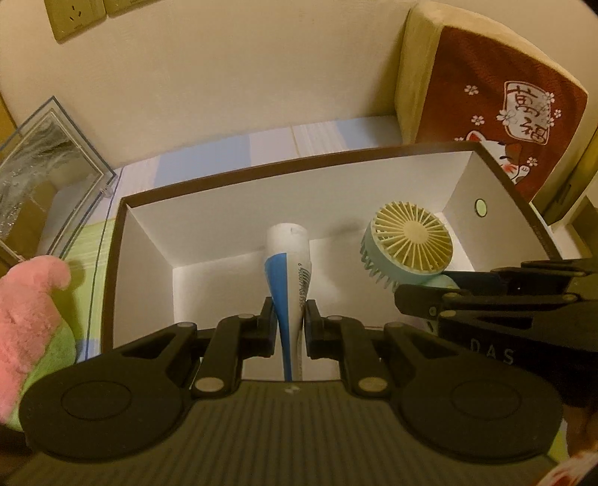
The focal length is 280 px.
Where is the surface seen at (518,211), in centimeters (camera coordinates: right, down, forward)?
(21.2, -2.4, 19.6)

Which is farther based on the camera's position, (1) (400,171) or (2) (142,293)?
(1) (400,171)

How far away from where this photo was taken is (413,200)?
28.6 cm

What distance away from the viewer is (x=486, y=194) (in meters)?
0.238

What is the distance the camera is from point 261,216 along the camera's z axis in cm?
25.3

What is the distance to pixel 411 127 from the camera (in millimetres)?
313

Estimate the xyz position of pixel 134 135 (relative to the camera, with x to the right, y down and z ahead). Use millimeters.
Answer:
(-249, -161, 371)

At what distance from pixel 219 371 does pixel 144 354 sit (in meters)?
0.029

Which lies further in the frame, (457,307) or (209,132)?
(209,132)

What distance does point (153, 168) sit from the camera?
0.394 meters

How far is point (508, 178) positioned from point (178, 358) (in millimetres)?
290

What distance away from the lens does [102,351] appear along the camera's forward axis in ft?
0.423

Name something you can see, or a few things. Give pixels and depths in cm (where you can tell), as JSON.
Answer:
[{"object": "open white box", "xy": [209, 217], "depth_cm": 23.7}, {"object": "clear plastic case", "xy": [41, 180]}, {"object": "fan", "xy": [407, 243], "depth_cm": 16.9}]

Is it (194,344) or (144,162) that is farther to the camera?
(144,162)

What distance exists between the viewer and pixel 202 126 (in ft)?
1.307

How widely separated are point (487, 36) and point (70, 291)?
0.564 m

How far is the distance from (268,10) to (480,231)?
1.246 feet

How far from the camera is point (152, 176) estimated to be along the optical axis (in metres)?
0.385
